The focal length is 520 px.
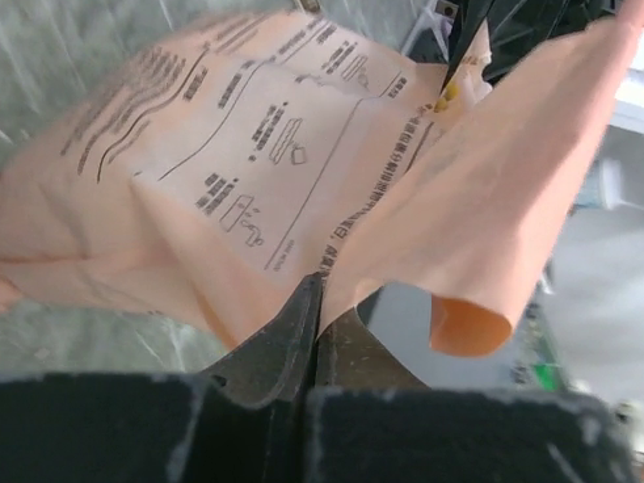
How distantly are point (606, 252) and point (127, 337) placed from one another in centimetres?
119.1

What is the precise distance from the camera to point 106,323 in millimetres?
293

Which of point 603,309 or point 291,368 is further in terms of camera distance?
point 603,309

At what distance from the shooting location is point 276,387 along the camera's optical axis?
73 mm

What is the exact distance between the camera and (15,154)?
25.9cm

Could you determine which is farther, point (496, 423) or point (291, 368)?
point (291, 368)

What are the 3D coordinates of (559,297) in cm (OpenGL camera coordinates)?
(64.7, -15.2, -136.9)

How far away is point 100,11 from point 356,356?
290mm

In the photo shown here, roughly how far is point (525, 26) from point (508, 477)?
334 millimetres

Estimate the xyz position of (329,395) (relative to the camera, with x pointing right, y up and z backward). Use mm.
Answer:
(1, -10, -34)

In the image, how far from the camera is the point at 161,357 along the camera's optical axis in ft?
1.045

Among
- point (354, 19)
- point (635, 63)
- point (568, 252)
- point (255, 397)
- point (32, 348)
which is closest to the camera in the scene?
point (255, 397)

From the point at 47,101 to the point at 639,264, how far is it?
1.279 metres

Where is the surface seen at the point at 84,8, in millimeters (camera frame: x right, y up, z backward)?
(-133, 131, -288)

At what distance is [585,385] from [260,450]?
1.157 metres

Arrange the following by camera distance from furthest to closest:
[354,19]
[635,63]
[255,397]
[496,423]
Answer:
[354,19] > [635,63] > [255,397] > [496,423]

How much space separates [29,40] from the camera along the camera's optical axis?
265 mm

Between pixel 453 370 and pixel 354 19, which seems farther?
pixel 453 370

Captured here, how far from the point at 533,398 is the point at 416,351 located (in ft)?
1.777

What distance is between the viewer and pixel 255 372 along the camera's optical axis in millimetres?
82

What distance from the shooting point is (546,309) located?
4.667ft

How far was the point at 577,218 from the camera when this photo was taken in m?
1.148

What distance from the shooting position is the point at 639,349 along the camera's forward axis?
1.377 m
